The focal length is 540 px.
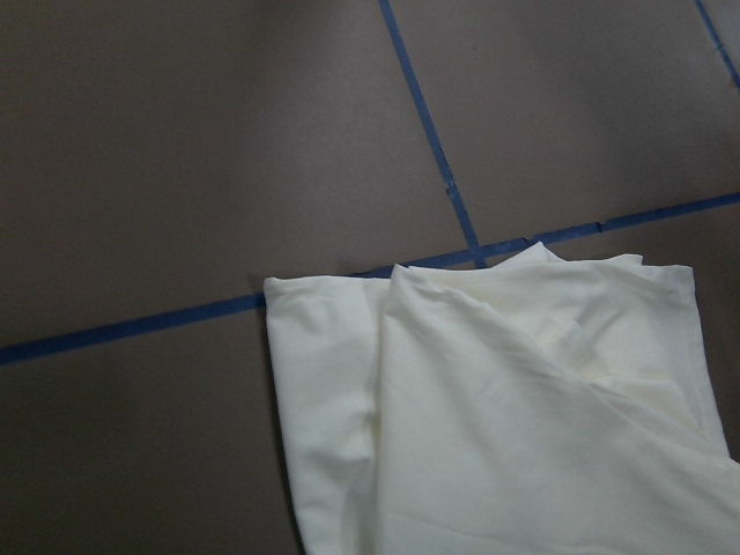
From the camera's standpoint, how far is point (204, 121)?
0.387m

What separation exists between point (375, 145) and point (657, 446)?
31.2cm

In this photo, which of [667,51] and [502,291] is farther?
[667,51]

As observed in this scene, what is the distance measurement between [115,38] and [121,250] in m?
0.161

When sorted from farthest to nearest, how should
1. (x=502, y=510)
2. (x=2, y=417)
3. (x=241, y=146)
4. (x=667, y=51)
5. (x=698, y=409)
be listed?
(x=667, y=51), (x=698, y=409), (x=241, y=146), (x=502, y=510), (x=2, y=417)

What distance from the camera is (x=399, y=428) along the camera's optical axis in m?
0.355

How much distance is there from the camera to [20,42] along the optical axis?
36.2 centimetres

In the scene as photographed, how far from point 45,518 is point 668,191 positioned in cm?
55.6

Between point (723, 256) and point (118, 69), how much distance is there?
1.785 ft

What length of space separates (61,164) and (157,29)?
12.8cm

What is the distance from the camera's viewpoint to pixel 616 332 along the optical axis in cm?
43.6

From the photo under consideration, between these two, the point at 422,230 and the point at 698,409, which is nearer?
the point at 422,230

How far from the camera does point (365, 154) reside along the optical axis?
1.377ft

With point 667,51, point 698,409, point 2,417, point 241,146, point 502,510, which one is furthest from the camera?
point 667,51

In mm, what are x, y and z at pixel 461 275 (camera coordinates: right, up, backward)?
(69, 4, -408)

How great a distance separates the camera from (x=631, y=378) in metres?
0.423

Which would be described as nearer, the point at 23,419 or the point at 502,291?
the point at 23,419

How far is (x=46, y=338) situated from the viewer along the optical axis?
0.316 meters

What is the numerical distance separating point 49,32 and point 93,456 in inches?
11.28

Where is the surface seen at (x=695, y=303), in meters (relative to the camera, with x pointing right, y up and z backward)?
(0.288, -0.020, -0.476)

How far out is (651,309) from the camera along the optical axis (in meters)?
0.456

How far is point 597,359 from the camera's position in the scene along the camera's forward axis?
1.382ft

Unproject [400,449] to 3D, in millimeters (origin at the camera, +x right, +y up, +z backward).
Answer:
(20, -110, -351)
